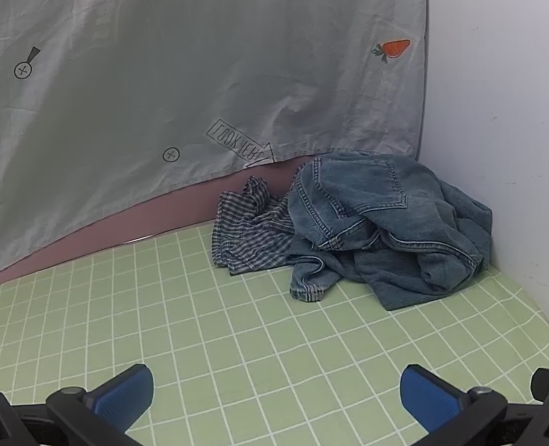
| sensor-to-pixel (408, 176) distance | 54.4 cm. |
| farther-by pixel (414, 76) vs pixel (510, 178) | 12.4 cm. |
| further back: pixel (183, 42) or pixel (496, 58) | Pixel (183, 42). |
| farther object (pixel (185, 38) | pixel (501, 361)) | Pixel (185, 38). |
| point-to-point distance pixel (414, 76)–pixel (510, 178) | 23.5 cm. |
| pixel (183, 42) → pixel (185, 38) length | 0.7 cm. |
